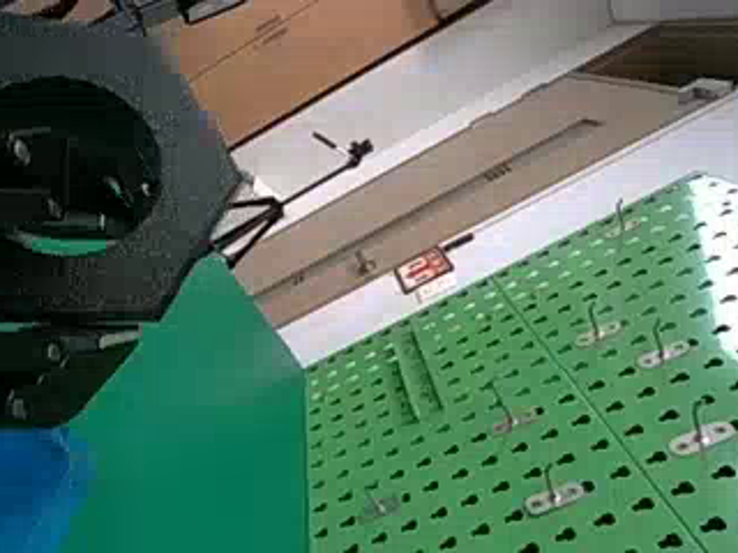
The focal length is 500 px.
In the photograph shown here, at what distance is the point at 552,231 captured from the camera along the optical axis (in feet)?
4.669

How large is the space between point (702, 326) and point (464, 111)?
219.6 cm

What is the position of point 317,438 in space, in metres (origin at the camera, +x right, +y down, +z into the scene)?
(-0.105, 0.328, 0.994)

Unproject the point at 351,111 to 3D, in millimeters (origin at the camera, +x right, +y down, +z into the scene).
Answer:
(-99, -911, 2759)

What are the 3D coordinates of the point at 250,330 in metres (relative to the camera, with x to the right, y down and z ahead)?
(-0.251, 0.114, 1.035)

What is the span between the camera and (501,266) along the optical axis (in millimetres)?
1402

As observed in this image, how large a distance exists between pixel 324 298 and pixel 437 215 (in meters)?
0.533

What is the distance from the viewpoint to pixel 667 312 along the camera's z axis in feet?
2.788

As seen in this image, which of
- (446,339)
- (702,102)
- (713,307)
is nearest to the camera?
(713,307)

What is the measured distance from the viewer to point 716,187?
41.46 inches

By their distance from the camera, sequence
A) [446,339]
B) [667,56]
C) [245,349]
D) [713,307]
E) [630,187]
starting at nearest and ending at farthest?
[713,307] → [245,349] → [446,339] → [630,187] → [667,56]

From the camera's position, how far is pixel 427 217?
1.913m

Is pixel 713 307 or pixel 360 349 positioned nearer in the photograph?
pixel 713 307

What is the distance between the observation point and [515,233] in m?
1.500

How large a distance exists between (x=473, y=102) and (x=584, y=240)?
1.913 meters

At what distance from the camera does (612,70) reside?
2.444m

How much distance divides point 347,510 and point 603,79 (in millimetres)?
2152

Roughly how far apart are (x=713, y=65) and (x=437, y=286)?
1.632m

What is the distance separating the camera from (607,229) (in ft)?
3.635

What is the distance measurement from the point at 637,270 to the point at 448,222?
88.8 cm

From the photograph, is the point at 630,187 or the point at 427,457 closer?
the point at 427,457

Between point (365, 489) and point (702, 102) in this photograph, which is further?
point (702, 102)

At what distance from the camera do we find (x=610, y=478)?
670mm
